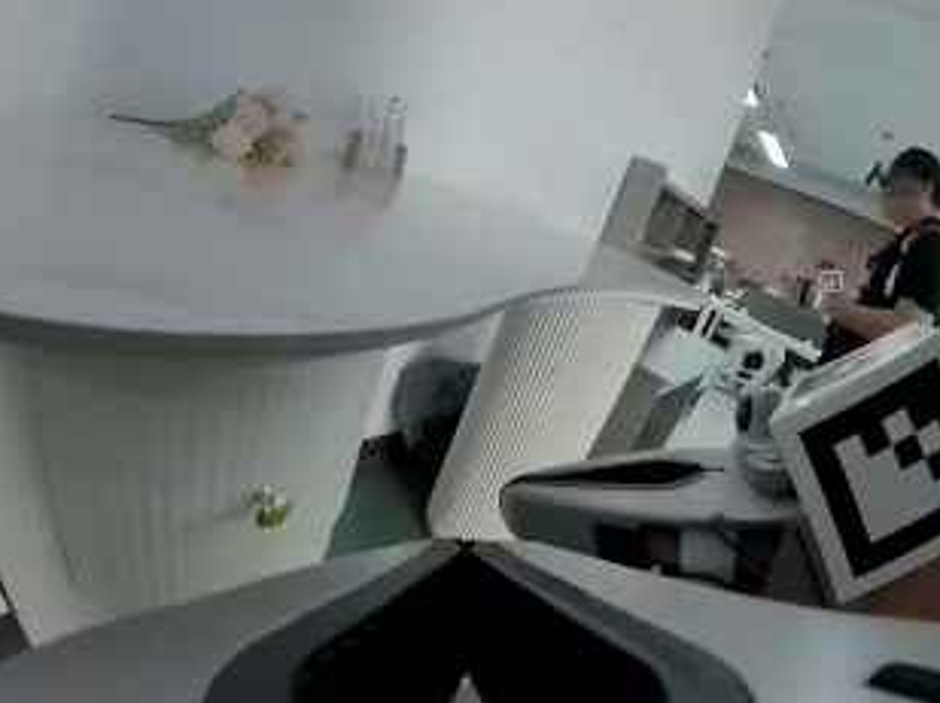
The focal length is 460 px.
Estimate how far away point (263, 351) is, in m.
0.157
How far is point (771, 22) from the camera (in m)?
1.846
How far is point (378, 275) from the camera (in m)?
0.253
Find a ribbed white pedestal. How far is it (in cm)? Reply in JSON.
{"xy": [558, 363], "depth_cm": 85.6}
